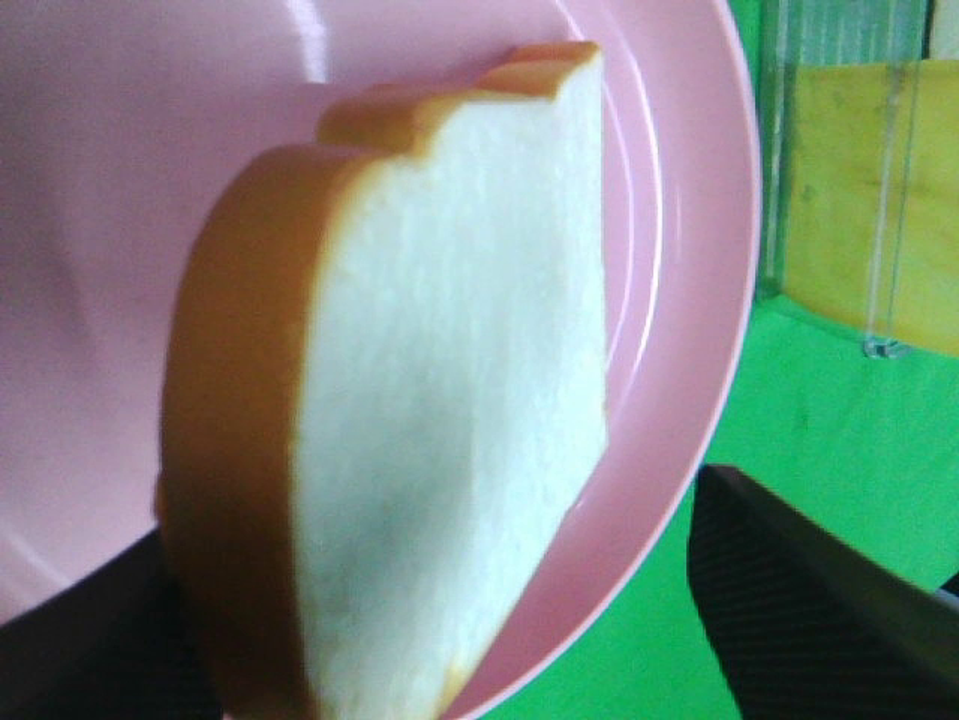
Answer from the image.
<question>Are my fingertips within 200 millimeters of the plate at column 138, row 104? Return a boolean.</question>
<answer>true</answer>
